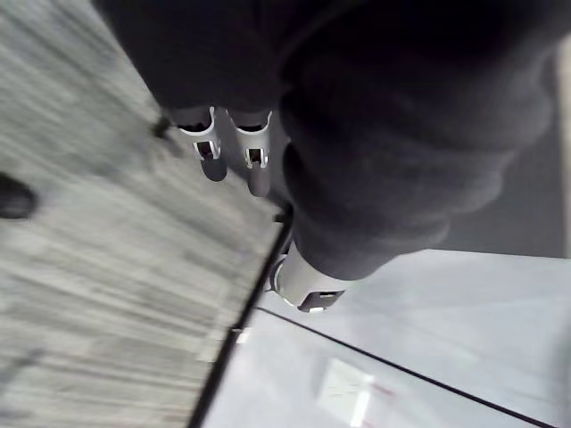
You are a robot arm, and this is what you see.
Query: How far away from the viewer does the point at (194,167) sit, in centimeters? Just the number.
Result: 64.0
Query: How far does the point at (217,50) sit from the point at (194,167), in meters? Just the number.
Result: 0.611
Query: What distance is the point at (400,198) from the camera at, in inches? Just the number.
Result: 2.7
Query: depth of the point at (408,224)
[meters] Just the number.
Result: 0.073
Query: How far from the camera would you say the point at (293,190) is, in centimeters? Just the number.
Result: 8.9
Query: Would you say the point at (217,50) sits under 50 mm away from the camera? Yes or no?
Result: No
